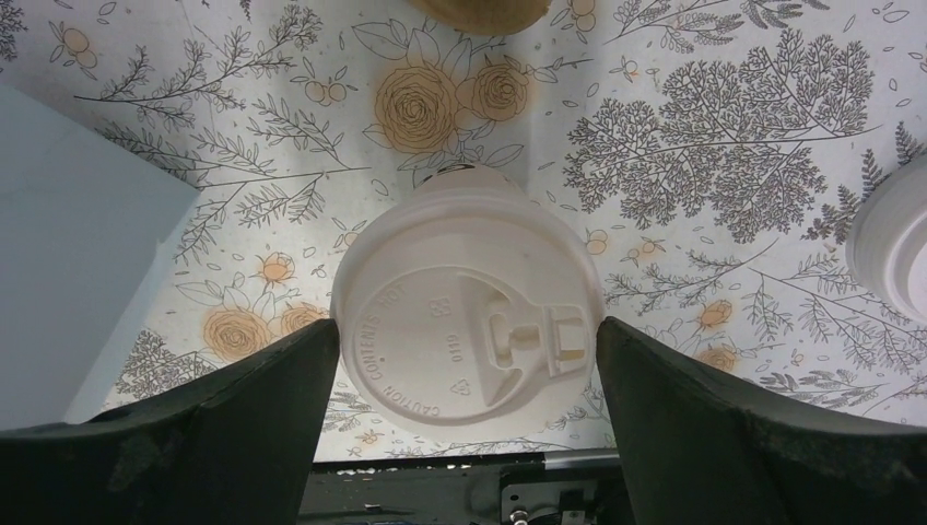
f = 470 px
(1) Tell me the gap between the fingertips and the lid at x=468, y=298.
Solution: 0.022 m
